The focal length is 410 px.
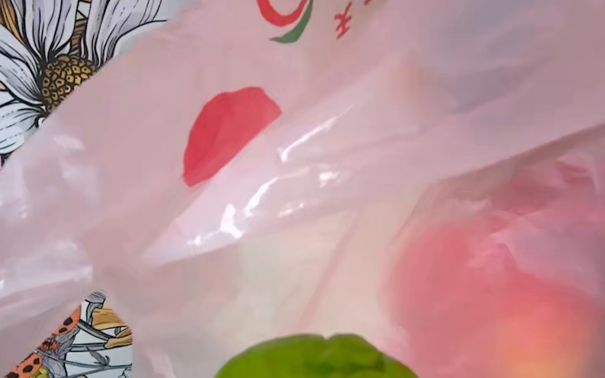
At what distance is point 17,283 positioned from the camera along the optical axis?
124 millimetres

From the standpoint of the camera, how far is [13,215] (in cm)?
12.7

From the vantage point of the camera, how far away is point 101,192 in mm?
134

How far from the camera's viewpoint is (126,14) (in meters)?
0.49

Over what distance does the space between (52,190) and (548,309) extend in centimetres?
18.1

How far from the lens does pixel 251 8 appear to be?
23.7cm

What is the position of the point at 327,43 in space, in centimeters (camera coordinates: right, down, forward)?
(1.2, -6.1, 19.9)

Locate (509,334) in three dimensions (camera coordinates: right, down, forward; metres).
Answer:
(0.082, 0.054, 0.158)

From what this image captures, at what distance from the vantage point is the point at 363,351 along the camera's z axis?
0.273ft

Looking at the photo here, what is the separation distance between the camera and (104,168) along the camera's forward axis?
0.14 m

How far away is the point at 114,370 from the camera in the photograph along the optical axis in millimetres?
628

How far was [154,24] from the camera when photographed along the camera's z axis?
20.31 inches

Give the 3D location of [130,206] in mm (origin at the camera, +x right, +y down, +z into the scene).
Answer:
(-57, 6, 138)
